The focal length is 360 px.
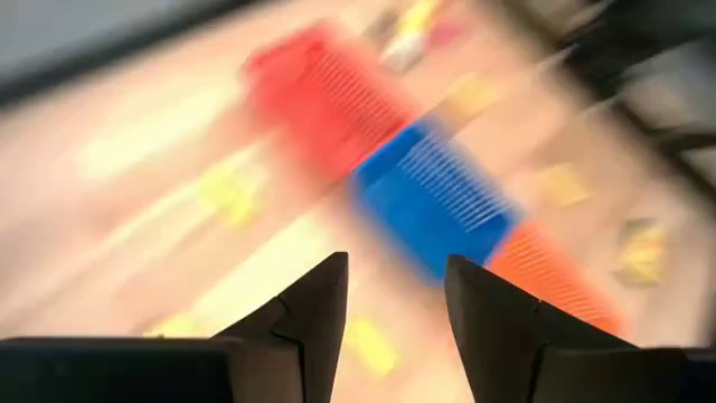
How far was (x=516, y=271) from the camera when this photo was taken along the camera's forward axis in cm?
41.1

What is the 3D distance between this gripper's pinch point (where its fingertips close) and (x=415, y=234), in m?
0.265

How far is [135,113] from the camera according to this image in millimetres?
355

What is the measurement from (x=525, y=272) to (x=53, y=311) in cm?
44.8

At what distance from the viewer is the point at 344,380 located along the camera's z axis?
1.076 feet

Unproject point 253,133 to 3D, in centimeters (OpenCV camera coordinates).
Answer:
(-11.5, -7.6, 38.7)

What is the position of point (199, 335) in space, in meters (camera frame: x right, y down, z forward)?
(-0.137, 0.110, 0.305)

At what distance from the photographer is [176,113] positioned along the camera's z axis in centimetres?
36.8

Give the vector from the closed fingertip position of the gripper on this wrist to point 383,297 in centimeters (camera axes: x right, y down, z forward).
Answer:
(1.2, 7.4, 25.8)

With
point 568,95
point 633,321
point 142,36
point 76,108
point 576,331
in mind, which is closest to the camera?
point 576,331

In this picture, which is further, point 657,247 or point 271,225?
point 657,247

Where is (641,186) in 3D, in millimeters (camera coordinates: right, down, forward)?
(437, -29, 559)

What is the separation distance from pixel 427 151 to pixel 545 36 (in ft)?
1.356

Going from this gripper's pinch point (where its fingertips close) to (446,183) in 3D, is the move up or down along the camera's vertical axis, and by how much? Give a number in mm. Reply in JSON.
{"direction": "up", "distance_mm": 42}

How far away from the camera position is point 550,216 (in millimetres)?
477

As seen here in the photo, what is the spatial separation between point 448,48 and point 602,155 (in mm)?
290

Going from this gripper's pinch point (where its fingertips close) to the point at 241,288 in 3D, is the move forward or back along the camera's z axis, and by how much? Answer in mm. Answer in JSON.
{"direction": "forward", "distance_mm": 219}

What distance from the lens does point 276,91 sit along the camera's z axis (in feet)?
1.324

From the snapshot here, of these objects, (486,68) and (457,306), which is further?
(486,68)

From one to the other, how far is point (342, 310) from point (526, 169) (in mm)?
469

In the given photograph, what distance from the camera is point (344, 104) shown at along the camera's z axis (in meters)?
0.425

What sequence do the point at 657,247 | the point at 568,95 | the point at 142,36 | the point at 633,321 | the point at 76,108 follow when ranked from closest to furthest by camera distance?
1. the point at 76,108
2. the point at 142,36
3. the point at 633,321
4. the point at 657,247
5. the point at 568,95

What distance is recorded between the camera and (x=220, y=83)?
0.396 meters

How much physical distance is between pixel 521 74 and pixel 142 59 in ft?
1.708

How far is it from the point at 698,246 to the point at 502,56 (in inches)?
16.47

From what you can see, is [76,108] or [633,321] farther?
[633,321]

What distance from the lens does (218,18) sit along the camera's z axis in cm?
42.3
